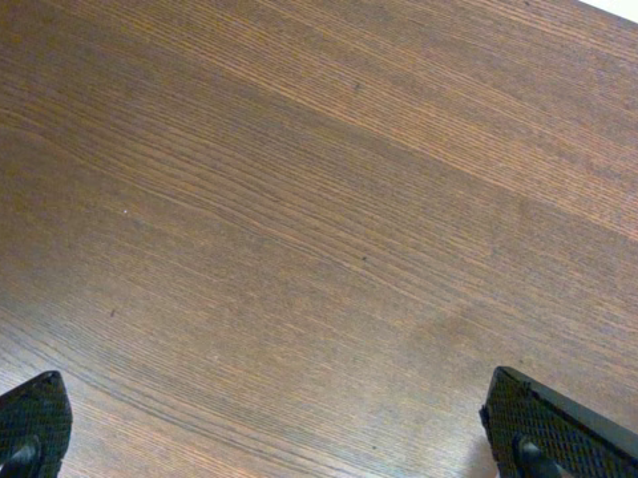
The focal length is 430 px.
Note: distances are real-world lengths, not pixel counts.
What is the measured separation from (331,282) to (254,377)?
96 millimetres

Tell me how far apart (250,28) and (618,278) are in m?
0.344

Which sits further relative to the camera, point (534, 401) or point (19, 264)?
point (19, 264)

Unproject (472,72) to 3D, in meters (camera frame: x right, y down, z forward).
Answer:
(0.117, -0.128, 0.342)

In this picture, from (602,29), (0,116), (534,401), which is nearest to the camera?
(534,401)

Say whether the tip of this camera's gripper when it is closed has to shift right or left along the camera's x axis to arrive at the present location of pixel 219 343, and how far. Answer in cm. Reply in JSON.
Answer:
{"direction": "left", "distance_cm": 6.9}

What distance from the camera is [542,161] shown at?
34.6 cm

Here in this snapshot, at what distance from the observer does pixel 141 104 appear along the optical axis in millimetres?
327

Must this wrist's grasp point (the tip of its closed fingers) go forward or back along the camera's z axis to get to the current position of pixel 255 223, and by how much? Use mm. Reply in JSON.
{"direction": "forward", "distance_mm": 239}

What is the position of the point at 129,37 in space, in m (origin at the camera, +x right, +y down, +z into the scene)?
(-0.149, -0.159, 0.326)

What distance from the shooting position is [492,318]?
34.5 cm

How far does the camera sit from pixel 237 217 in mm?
333

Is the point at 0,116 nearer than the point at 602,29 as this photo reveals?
Yes

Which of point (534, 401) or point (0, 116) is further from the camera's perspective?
point (0, 116)

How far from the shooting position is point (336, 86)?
0.336 metres

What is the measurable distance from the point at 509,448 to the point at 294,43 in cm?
31.7

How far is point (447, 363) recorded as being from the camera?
1.126ft

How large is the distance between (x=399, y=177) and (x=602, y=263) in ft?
0.559

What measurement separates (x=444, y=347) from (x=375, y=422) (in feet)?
0.262

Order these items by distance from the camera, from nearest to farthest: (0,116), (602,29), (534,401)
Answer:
(534,401) → (0,116) → (602,29)

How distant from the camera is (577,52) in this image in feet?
1.137

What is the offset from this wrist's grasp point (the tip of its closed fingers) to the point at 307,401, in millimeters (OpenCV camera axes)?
(0, 93, 242)

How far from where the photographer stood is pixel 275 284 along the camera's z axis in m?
0.335

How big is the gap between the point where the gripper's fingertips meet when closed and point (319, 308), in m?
0.243

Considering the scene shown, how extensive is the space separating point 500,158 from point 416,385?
0.187 m

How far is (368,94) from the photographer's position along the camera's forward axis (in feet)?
1.108

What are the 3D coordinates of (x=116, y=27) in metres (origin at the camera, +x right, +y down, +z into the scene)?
(-0.160, -0.167, 0.325)
